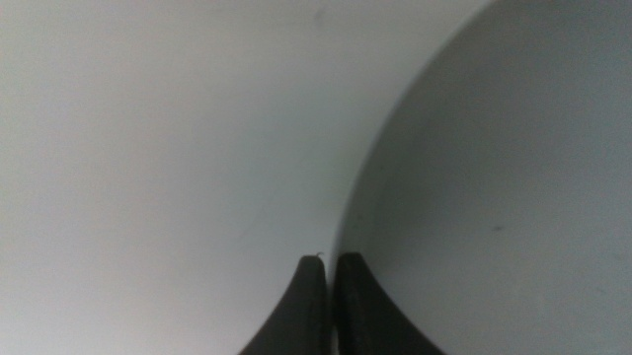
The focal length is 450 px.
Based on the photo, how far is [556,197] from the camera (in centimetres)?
13.9

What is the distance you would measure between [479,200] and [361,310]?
0.066 meters

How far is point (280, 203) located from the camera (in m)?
0.142

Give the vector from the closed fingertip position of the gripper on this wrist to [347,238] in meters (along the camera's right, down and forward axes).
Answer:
(0.005, -0.010, 0.022)

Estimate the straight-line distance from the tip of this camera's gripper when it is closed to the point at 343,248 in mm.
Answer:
24

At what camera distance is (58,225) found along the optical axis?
0.464ft

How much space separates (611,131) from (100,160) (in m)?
0.154

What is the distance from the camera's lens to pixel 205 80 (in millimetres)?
130

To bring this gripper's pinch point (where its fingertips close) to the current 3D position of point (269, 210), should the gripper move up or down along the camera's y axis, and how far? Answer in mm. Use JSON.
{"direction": "up", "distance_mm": 19}

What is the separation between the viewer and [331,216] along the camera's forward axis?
0.474ft

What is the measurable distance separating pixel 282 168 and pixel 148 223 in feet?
0.153

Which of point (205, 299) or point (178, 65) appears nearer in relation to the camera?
point (178, 65)

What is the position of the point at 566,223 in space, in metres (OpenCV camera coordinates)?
(0.077, 0.014, 0.141)

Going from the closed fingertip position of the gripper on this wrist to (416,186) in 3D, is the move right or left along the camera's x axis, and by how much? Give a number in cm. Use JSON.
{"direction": "right", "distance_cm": 2.5}

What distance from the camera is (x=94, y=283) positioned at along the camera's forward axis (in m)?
0.148

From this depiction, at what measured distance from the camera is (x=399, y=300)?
0.468 ft

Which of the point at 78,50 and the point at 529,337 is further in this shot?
the point at 529,337

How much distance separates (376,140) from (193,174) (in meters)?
0.057

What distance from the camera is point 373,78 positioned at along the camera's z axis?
0.132m

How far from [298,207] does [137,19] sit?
71 mm

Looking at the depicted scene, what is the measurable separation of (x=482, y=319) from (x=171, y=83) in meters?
0.123

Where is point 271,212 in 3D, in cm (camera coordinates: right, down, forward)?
(-1.6, 1.0, 14.3)

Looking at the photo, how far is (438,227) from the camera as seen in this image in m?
0.138

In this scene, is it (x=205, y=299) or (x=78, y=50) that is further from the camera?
(x=205, y=299)

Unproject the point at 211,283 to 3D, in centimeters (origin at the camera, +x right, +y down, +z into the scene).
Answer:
(-3.6, 3.5, 14.9)
